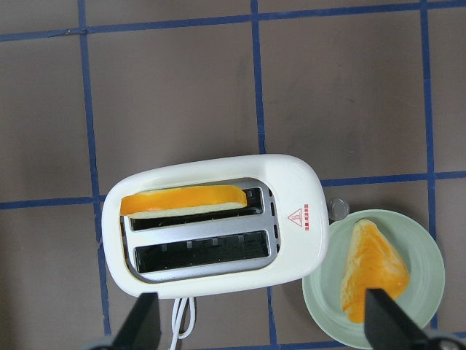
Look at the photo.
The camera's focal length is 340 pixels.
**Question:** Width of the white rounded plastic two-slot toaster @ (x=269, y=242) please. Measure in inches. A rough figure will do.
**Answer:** Around 5in across.

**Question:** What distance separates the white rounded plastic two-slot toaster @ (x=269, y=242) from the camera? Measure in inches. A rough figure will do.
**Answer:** The camera is 13in from the white rounded plastic two-slot toaster @ (x=269, y=242).

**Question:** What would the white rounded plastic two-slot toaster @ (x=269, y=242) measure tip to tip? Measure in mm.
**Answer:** close to 217mm

